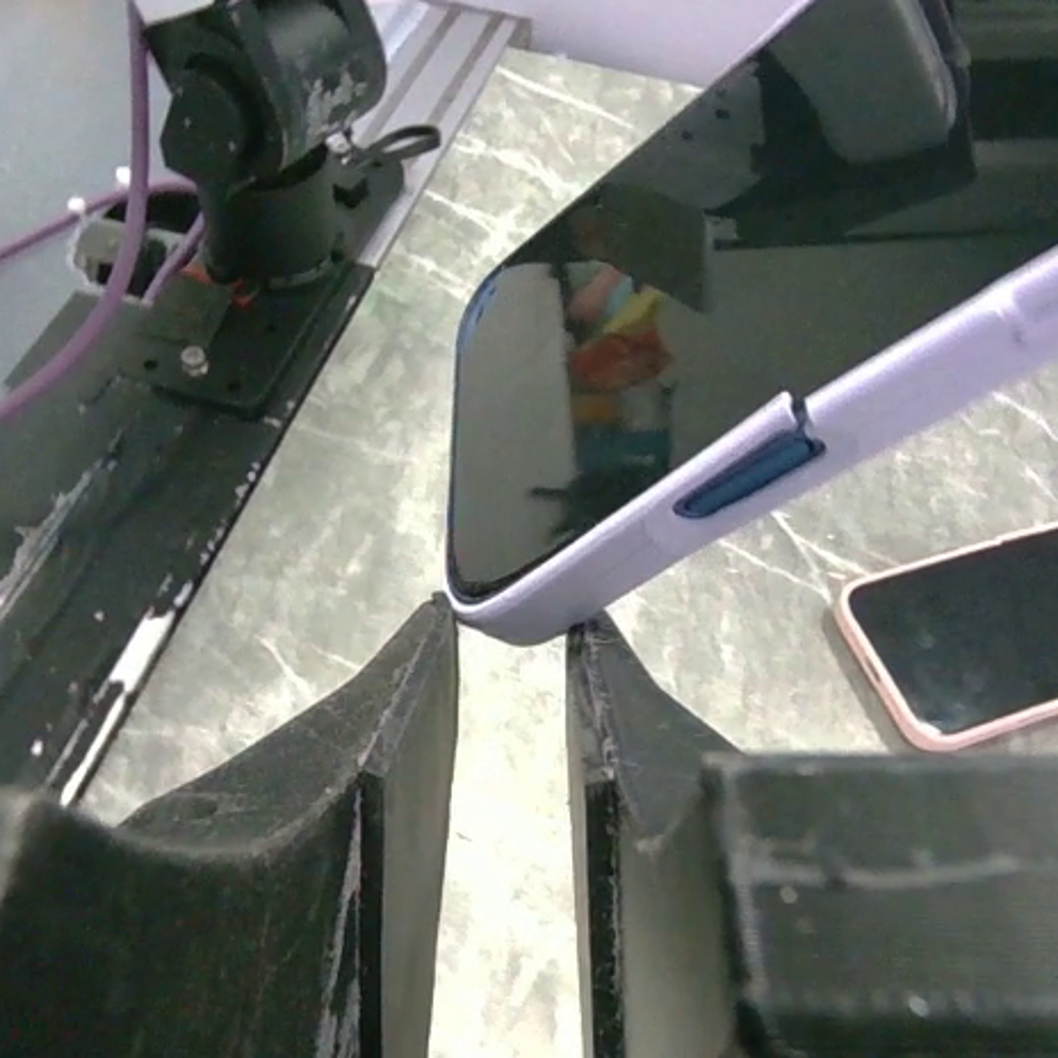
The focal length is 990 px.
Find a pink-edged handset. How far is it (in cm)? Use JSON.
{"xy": [1027, 628], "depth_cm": 39.7}
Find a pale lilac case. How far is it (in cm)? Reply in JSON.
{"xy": [940, 370], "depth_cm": 9.8}
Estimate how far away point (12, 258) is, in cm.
48.8
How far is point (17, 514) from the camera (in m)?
0.396
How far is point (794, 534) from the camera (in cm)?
43.1
